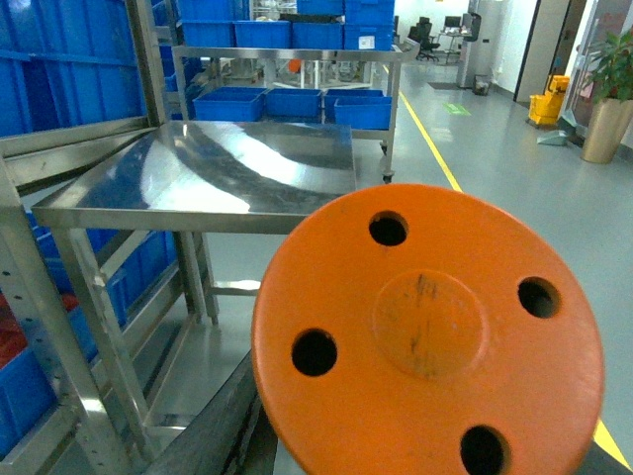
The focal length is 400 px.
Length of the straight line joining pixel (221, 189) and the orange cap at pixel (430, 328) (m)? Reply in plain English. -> The Euclidean distance from pixel (221, 189) to the orange cap at pixel (430, 328) measures 0.714 m.
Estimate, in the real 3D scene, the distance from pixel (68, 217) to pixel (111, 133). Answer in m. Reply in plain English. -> The real-world distance between pixel (68, 217) and pixel (111, 133) is approximately 0.402 m.
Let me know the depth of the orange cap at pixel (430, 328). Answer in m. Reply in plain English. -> The distance from the camera to the orange cap at pixel (430, 328) is 0.073 m.
